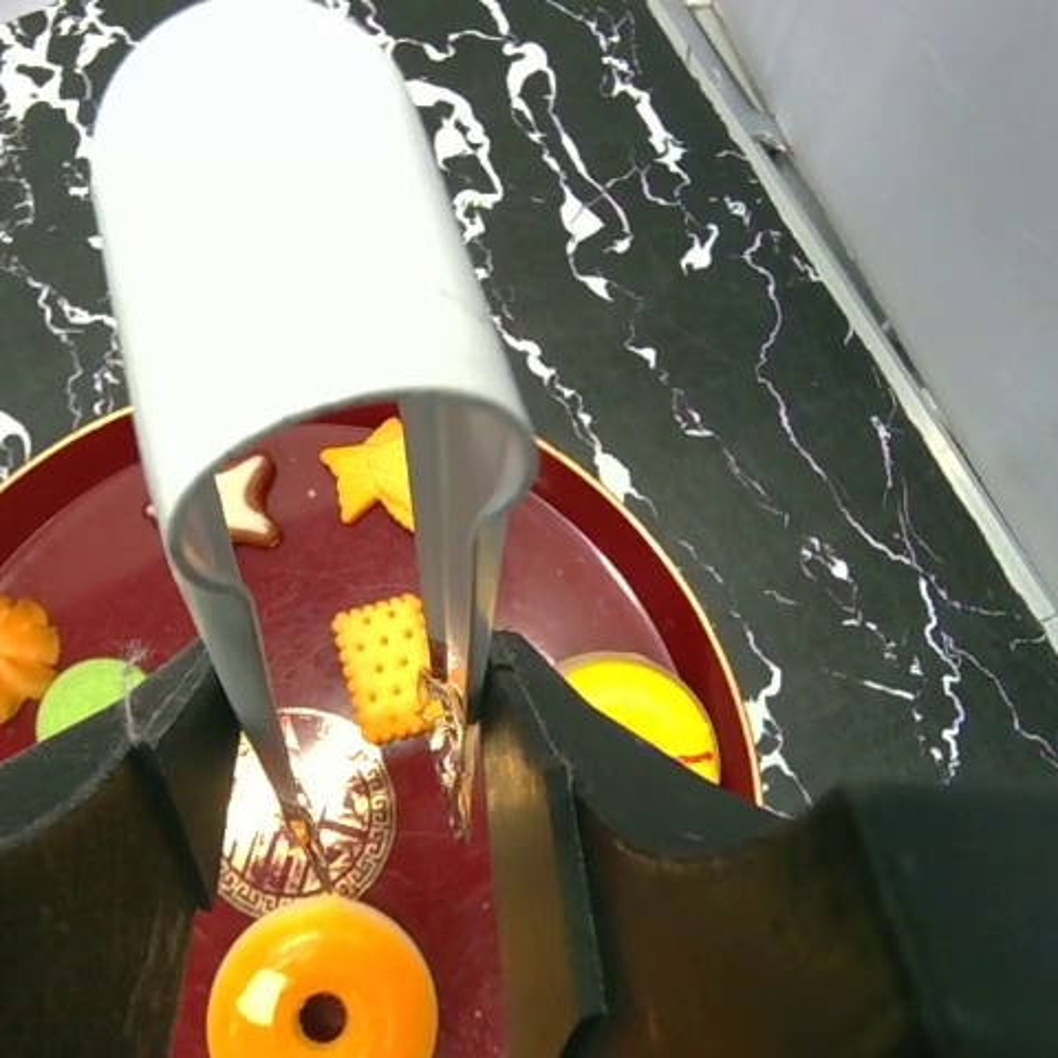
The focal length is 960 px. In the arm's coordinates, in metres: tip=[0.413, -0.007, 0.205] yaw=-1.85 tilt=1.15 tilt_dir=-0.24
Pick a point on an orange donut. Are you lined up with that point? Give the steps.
Orange donut: at (325, 992)
Spot straight below the gripper: (419, 739)
Error right in the image ≈ -0.028 m
Error up in the image ≈ -0.077 m
Image right, in the arm's axes = (cos(yaw), sin(yaw)) = (cos(-1.85), sin(-1.85)) = (-0.276, -0.961)
Image up, in the arm's axes = (-sin(yaw), cos(yaw)) = (0.961, -0.276)
Move = error right × image right + error up × image up = -0.028 × (-0.276, -0.961) + (-0.077) × (0.961, -0.276) = (-0.066, 0.048) m
Target = tip + move = (0.413, -0.007) + (-0.066, 0.048) = (0.347, 0.041) m
Length of the move = √((-0.066)² + 0.048²) = 0.082 m
Lined up (within 0.02 m)? 0.082 ≥ 0.02, so no
